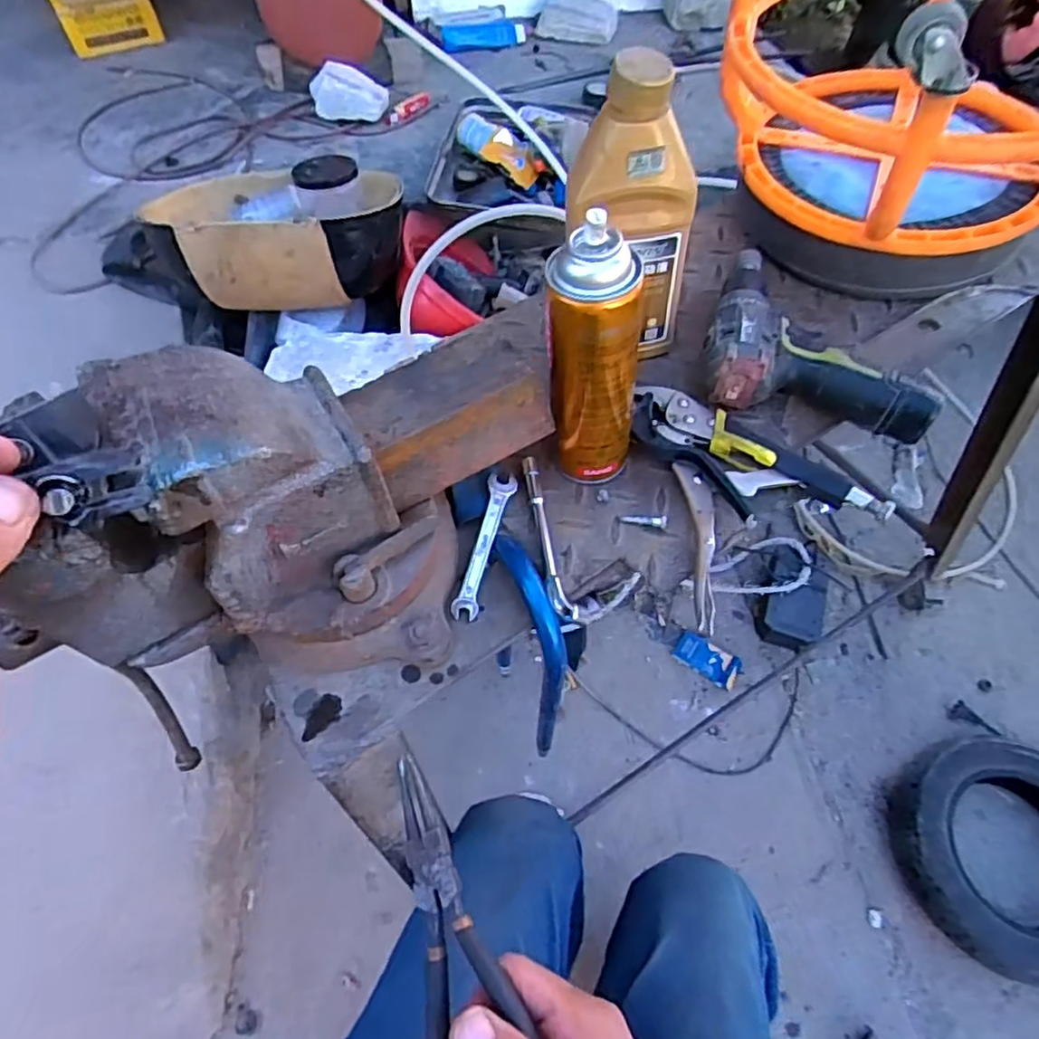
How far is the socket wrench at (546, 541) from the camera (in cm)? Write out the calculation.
Edge pixels: (522, 458), (571, 623)
Real size parallel to the image plane ≈ 12.8 cm
Size in pixels = √((571 - 522)² + (623 - 458)²) = 172 px
Focal length ≈ 670 px
Depth = focal length · real size / size in pixels = 670 · 12.8 / 172 = 49.9 cm
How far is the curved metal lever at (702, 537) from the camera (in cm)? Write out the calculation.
Edge pixels: (687, 464), (713, 634)
Real size parallel to the image plane ≈ 12.4 cm
Size in pixels = √((713 - 687)² + (634 - 464)²) = 172 px
Depth = focal length · real size / size in pixels = 670 · 12.4 / 172 = 48.3 cm
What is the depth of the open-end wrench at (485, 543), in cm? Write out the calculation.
Edge pixels: (507, 470), (463, 620)
Real size parallel to the image plane ≈ 11.4 cm
Size in pixels = √((507 - 463)² + (620 - 470)²) = 156 px
Depth = focal length · real size / size in pixels = 670 · 11.4 / 156 = 49.0 cm
